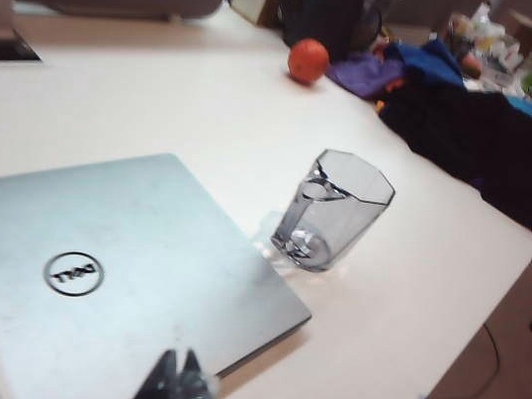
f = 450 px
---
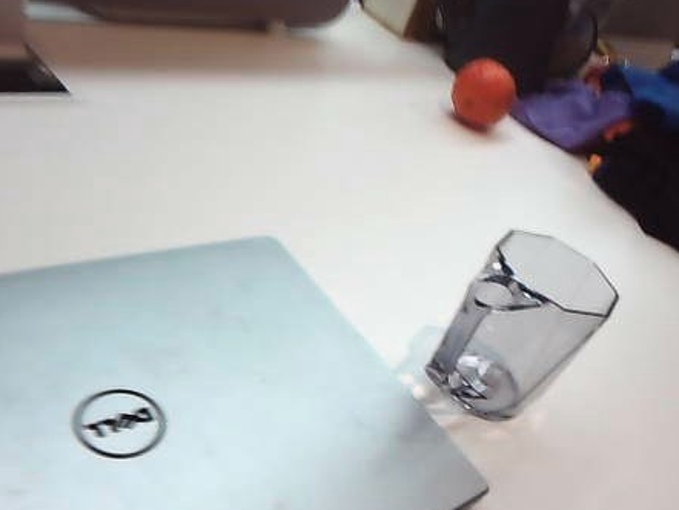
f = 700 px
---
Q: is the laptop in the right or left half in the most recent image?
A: left
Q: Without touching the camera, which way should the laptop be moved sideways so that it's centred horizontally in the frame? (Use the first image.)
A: right
